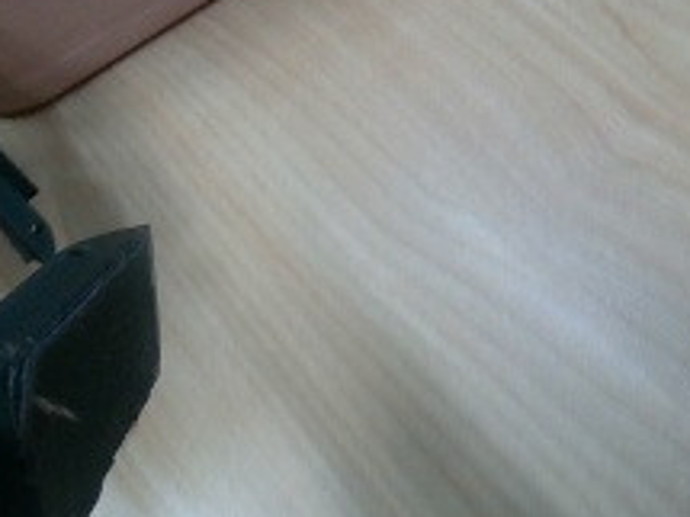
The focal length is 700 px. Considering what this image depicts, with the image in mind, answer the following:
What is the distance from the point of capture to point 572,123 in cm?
21.9

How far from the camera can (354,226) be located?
0.216 meters

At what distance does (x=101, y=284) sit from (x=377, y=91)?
17.8cm

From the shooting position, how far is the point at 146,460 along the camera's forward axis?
0.190 m

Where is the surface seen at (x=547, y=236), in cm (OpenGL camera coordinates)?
(5.9, 0.7, -20.0)

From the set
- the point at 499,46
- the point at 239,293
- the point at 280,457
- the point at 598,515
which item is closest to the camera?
the point at 598,515

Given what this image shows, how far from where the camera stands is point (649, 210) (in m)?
0.198

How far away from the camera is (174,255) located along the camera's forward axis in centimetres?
22.4

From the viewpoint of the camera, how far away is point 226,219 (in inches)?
8.91

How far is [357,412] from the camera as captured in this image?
185 millimetres

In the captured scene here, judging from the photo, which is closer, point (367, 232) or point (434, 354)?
point (434, 354)

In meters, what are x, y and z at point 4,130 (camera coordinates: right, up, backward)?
(-0.131, 0.050, -0.270)

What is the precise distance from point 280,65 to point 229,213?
6.6 cm

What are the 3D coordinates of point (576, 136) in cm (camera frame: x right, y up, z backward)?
(7.3, 3.8, -21.7)

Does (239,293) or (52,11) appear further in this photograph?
(52,11)

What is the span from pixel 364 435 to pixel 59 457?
119 mm

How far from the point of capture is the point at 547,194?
0.208 metres

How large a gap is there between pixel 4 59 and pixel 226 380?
0.479 feet

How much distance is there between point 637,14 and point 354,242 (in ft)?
0.426

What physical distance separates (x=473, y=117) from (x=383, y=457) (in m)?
0.114

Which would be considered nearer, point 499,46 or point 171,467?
point 171,467

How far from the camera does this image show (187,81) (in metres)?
0.264

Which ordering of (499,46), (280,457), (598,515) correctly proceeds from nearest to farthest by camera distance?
(598,515)
(280,457)
(499,46)
